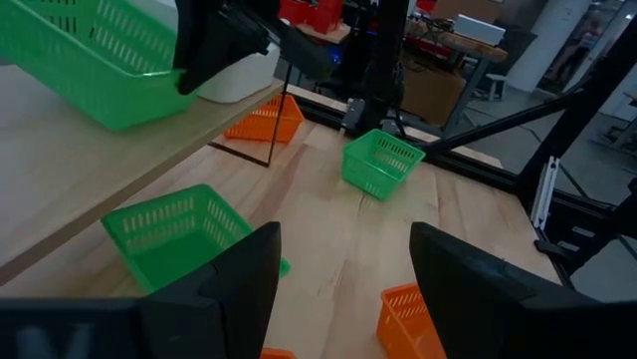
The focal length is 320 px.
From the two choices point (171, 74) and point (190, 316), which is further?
point (171, 74)

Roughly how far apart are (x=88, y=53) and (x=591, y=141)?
616.2 cm

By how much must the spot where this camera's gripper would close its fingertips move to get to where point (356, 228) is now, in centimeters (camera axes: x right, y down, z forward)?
(4.4, 5.0, 37.2)

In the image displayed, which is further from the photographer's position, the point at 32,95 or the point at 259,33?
the point at 32,95

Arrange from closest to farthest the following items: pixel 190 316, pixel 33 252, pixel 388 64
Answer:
1. pixel 190 316
2. pixel 33 252
3. pixel 388 64

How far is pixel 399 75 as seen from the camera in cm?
64.9

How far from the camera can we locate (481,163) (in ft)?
2.523

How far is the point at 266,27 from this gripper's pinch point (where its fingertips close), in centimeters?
18.4

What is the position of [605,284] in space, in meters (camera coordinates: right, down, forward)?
(1.903, 0.680, 2.128)

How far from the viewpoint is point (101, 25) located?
0.316 meters

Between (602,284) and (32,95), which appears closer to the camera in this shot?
(32,95)

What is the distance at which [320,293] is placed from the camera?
37.0 cm

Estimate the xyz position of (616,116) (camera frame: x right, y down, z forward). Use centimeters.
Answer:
(436.0, -97.6, 469.4)

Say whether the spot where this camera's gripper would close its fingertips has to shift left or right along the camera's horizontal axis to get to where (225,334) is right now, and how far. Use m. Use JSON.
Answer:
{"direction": "left", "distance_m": 0.028}

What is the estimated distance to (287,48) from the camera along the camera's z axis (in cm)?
22.3

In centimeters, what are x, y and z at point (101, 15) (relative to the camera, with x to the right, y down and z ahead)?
(-21.6, -16.4, 31.3)

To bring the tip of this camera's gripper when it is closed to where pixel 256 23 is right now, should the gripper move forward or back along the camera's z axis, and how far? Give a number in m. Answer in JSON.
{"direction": "forward", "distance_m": 0.128}

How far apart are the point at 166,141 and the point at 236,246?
0.220 m

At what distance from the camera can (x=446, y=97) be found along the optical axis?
239.0 cm

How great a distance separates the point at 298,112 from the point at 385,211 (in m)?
0.256

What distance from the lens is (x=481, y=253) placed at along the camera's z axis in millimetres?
81

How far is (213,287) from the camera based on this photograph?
62mm

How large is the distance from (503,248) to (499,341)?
55.9cm

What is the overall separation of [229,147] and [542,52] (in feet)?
18.400

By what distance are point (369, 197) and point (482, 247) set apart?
0.201 m

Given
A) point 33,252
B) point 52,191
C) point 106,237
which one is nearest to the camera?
point 33,252

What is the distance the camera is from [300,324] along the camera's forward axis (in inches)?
13.07
